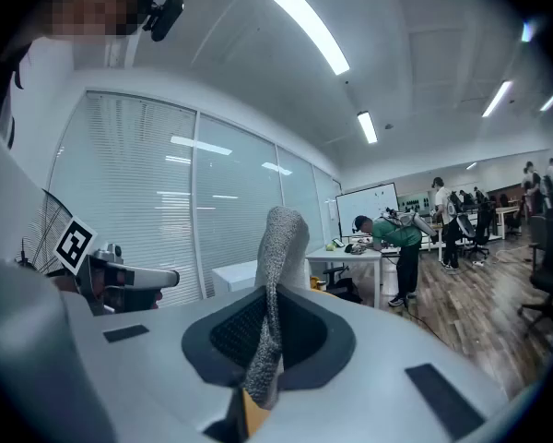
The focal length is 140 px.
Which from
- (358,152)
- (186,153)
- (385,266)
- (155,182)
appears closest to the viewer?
(155,182)

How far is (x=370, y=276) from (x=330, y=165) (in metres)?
2.784

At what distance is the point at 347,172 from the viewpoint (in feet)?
12.597

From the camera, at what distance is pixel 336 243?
2180 mm

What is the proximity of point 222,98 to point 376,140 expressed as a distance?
3165 millimetres

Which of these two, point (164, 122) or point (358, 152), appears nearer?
point (164, 122)

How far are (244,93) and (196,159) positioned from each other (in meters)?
1.407

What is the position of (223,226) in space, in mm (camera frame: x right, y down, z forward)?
(-453, 45, 1145)

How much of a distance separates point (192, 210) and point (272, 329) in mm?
1092

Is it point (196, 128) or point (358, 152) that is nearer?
point (196, 128)

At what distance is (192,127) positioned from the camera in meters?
0.983

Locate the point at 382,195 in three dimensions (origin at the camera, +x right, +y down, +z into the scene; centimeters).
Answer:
(192.2, -46.7, 218.5)

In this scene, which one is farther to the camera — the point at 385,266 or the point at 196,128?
the point at 385,266

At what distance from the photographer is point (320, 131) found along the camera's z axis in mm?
3006

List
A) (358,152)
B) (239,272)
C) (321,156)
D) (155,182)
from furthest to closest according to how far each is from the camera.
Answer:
(358,152), (321,156), (155,182), (239,272)

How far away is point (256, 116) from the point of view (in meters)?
1.631

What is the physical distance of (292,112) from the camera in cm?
236.0

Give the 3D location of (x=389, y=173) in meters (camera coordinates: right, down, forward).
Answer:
(3.022, -1.245, 3.051)

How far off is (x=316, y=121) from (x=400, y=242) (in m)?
2.866

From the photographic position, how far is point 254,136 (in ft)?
5.107

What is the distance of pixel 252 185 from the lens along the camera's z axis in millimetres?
1444

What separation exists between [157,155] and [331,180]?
3521mm

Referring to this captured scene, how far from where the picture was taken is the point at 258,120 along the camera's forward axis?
1640 mm
